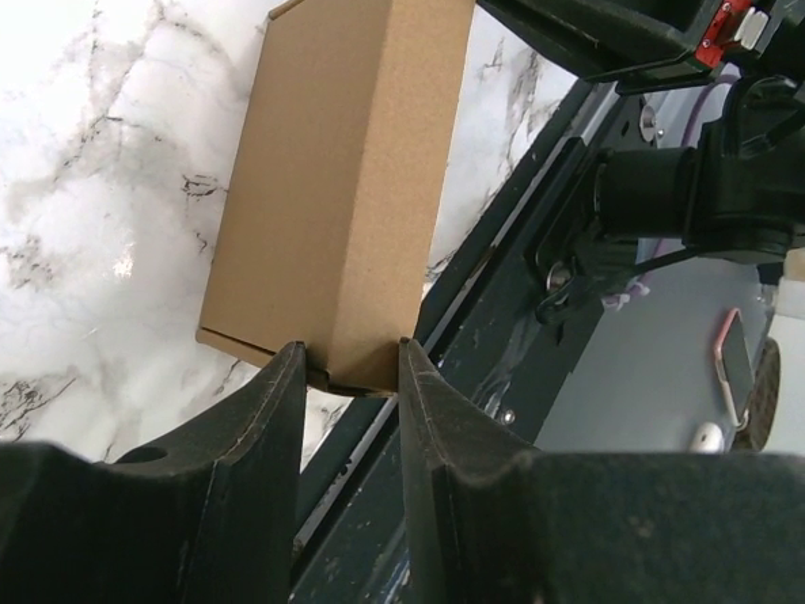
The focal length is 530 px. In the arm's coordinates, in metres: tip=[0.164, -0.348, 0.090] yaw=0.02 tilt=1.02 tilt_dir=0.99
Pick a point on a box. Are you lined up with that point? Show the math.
Box: at (333, 202)
Where the gripper would land if it went straight down: (351, 351)
Offset right in the image ≈ -0.002 m
Offset up in the image ≈ 0.041 m
Image right, in the arm's axes = (cos(yaw), sin(yaw)) = (cos(0.02), sin(0.02)) = (1.000, 0.020)
Image up, in the arm's axes = (-sin(yaw), cos(yaw)) = (-0.020, 1.000)
Move = offset right × image right + offset up × image up = -0.002 × (1.000, 0.020) + 0.041 × (-0.020, 1.000) = (-0.003, 0.041) m
Goal = tip + move = (0.164, -0.348) + (-0.003, 0.041) = (0.161, -0.307) m
Length of the move = √((-0.003)² + 0.041²) = 0.041 m
Lined up (within 0.02 m)? 0.041 ≥ 0.02, so no
